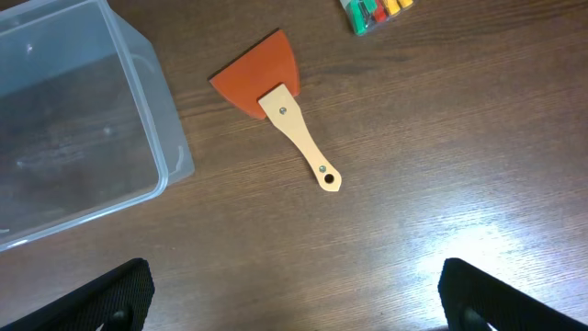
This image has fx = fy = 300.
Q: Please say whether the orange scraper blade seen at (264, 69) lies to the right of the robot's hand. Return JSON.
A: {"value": false}
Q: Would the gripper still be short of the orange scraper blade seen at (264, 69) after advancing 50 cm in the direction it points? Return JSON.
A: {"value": false}
